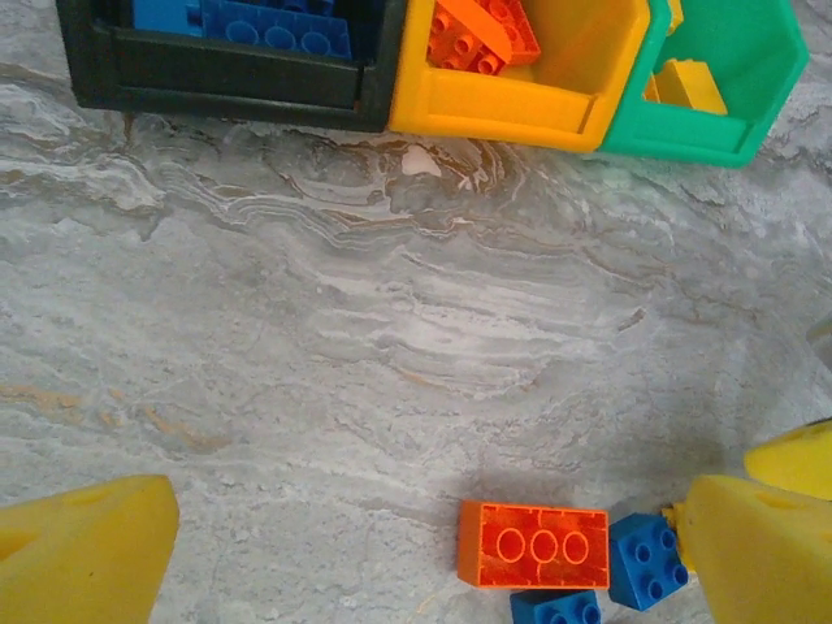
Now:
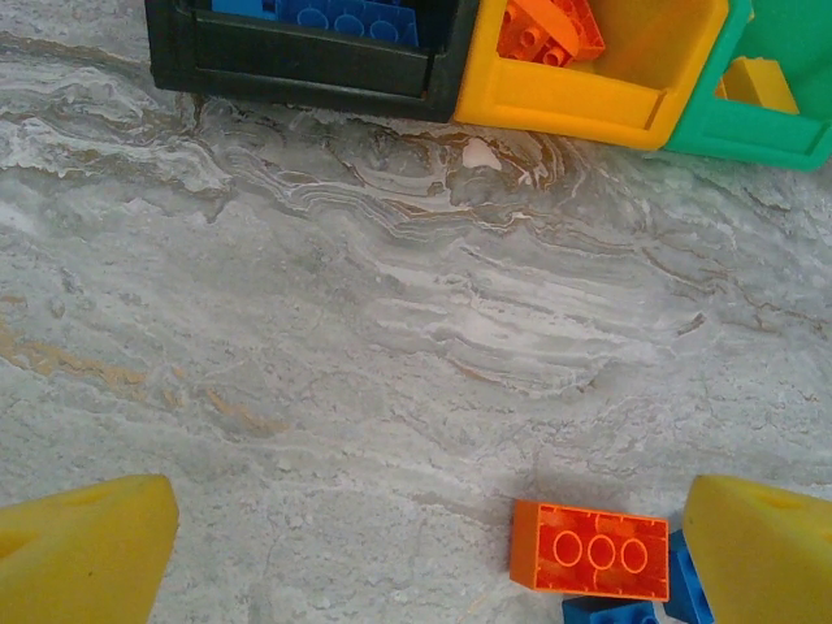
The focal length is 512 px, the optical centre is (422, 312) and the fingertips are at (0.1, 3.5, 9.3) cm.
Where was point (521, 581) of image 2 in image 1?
[467, 580]
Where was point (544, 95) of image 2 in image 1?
[477, 103]
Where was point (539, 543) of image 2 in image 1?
[482, 542]
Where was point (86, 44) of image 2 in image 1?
[5, 61]
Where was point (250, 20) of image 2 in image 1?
[173, 36]
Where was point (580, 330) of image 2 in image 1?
[522, 331]
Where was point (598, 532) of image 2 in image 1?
[540, 527]
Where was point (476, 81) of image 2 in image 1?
[408, 91]
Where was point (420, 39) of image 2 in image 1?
[353, 50]
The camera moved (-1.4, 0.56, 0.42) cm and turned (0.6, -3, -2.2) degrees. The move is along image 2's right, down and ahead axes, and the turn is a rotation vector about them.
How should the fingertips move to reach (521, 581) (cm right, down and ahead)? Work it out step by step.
Same point in image 1: (467, 580)
Lens distortion: small
Without the rotation = (467, 580) rotated by (-0.6, 3, 2.2) degrees = (484, 590)
Disparity in x = 484 − 521 = -37 px
Pixels from centre = 484 − 422 = 62 px
Depth = (focal length × move right − pixels from centre × move ahead) / disparity = (512 × (-1.4) − 62 × 0.42) / (-37) = (-716.8 − 26.04) / (-37) = -742.84 / (-37) = 20.1 cm
Right of the camera ≈ 4.0 cm
Down from the camera ≈ 10.7 cm
Offset = (right, down, depth) − fingertips = (4.0, 10.7, 20.1) − (0.1, 3.5, 9.3) = (3.9, 7.2, 10.8) cm
Between the fingers? no
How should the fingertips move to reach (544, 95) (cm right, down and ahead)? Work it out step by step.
Same point in image 1: (477, 103)
Lens distortion: small
Without the rotation = (477, 103) rotated by (-0.6, 3, 2.2) degrees = (512, 110)
Disparity in x = 512 − 544 = -32 px
Pixels from centre = 512 − 422 = 90 px
Depth = (focal length × move right − pixels from centre × move ahead) / disparity = (512 × (-1.4) − 90 × 0.42) / (-32) = (-716.8 − 37.8) / (-32) = -754.6 / (-32) = 23.6 cm
Right of the camera = (x − centre x) × depth / focal length = (544 − 422) × 23.6 / 512 = 5.6 cm
Down from the camera = (y − centre y) × depth / focal length = (95 − 312) × 23.6 / 512 = -10.0 cm
Offset = (right, down, depth) − fingertips = (5.6, -10.0, 23.6) − (0.1, 3.5, 9.3) = (5.5, -13.5, 14.3) cm
Between the fingers? no
